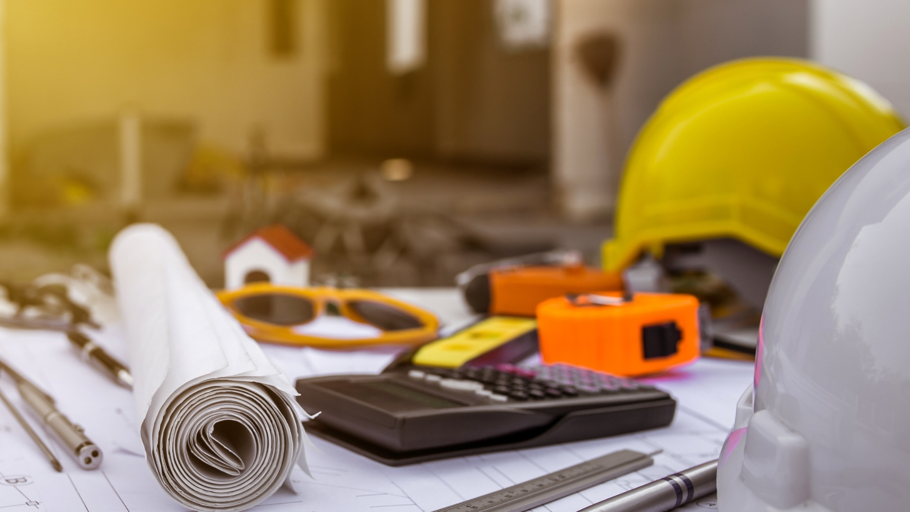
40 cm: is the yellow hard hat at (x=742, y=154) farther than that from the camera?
Yep.
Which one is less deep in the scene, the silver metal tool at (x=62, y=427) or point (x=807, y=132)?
The silver metal tool at (x=62, y=427).
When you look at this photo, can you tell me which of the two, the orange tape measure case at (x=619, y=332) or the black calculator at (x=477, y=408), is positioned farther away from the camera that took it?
The orange tape measure case.
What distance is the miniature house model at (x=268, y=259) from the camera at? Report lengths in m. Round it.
0.74 m.
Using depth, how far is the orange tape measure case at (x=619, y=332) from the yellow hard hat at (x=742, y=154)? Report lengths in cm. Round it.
21 cm.
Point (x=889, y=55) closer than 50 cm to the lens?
Nope.
